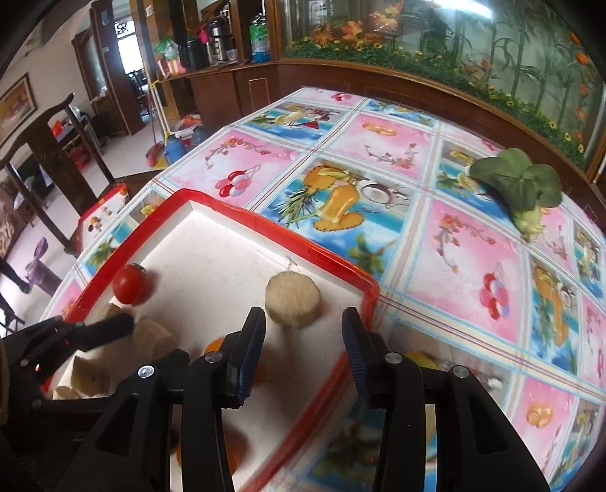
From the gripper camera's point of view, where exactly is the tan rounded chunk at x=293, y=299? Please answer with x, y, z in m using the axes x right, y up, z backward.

[-0.004, -0.026, -0.128]

